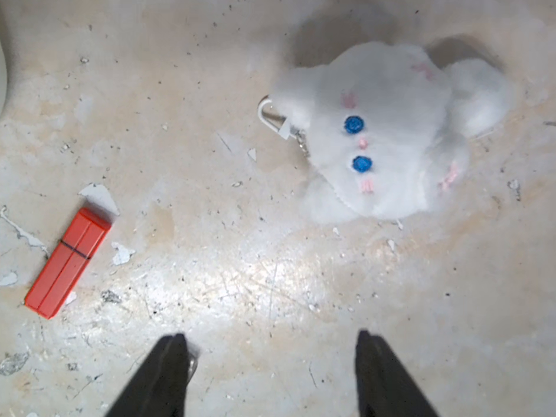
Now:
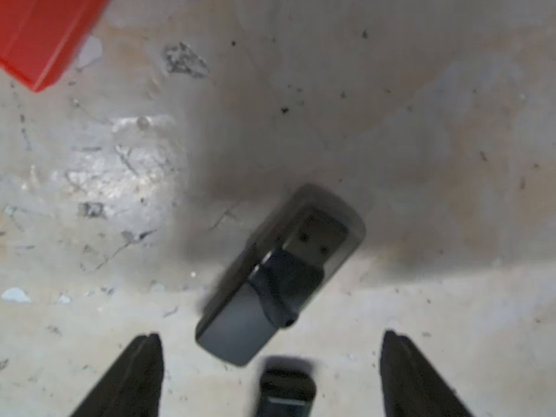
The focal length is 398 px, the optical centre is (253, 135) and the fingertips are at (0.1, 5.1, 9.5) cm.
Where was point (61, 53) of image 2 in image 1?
[58, 304]
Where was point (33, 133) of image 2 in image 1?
[46, 333]
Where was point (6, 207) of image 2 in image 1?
[31, 369]
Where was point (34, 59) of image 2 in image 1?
[48, 307]
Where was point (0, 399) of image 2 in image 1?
out of view
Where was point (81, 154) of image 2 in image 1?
[67, 340]
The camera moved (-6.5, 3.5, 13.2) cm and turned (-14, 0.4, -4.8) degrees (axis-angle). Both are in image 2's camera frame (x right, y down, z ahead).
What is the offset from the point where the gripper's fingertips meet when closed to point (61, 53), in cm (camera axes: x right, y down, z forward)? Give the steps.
Same point in image 1: (58, 304)
Lens distortion: small, but non-square pixels can throw off triangulation
Estimated depth ≈ 7.7 cm
Right of the camera = (x - centre x) * depth / focal length = (61 - 253) * 7.7 / 398 = -3.7 cm
Down from the camera = (y - centre y) * depth / focal length = (53 - 135) * 7.7 / 398 = -1.6 cm
From the fingertips = (right, down, depth) - fingertips = (-3.7, -1.6, 7.7) - (0.1, 5.1, 9.5) = (-3.8, -6.7, -1.8) cm
If I closed now, would that point be between the fingertips? no
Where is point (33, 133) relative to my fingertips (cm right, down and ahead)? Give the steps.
Same point in image 1: (46, 333)
Lens distortion: small, but non-square pixels can throw off triangulation
Estimated depth ≈ 9.2 cm
Right of the camera = (x - centre x) * depth / focal length = (33 - 253) * 9.2 / 398 = -5.1 cm
Down from the camera = (y - centre y) * depth / focal length = (133 - 135) * 9.2 / 398 = 0.0 cm
From the fingertips = (right, down, depth) - fingertips = (-5.1, 0.0, 9.2) - (0.1, 5.1, 9.5) = (-5.2, -5.1, -0.3) cm
If I closed now, would that point be between the fingertips? no
